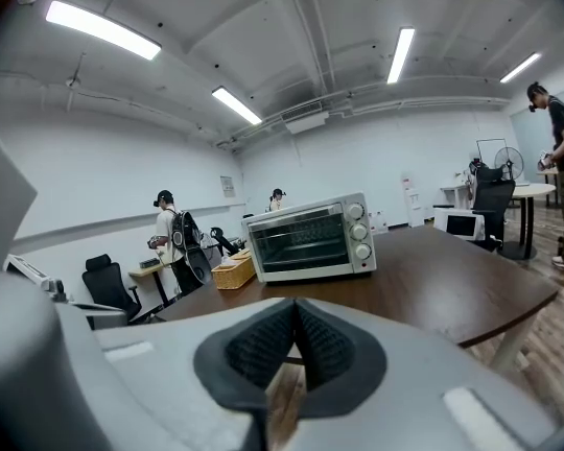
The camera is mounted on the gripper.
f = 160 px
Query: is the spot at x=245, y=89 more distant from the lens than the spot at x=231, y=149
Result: No
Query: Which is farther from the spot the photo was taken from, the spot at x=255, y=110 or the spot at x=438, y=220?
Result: spot at x=255, y=110
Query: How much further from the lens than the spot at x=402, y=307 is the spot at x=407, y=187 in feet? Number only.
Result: 8.8
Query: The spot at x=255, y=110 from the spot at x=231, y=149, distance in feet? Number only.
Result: 4.6
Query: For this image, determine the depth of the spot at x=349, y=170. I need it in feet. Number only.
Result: 11.2
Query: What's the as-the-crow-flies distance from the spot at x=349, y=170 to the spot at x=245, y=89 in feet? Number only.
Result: 9.3
